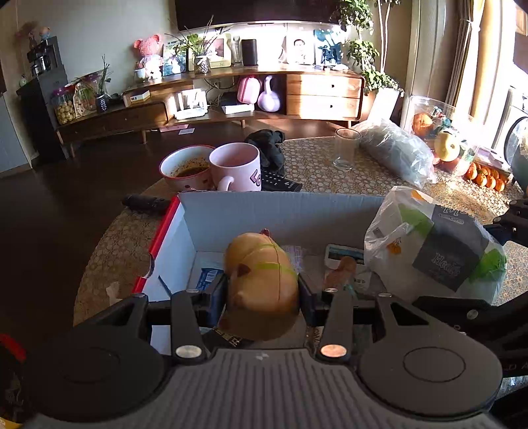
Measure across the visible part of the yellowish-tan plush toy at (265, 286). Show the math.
True size ≈ 3.7 cm
Edges: (228, 285), (298, 288)
Size in the image = √((298 − 228)² + (288 − 285)²) = 70 px
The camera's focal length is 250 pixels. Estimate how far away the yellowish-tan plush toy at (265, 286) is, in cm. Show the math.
Distance = focal length × true size / size in the image = 250 × 3.7 / 70 = 13.2 cm
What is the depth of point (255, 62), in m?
1.526
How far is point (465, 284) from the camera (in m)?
0.112
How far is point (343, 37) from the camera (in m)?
1.369
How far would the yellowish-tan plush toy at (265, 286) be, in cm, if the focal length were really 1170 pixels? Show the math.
Distance = focal length × true size / size in the image = 1170 × 3.7 / 70 = 61.8 cm
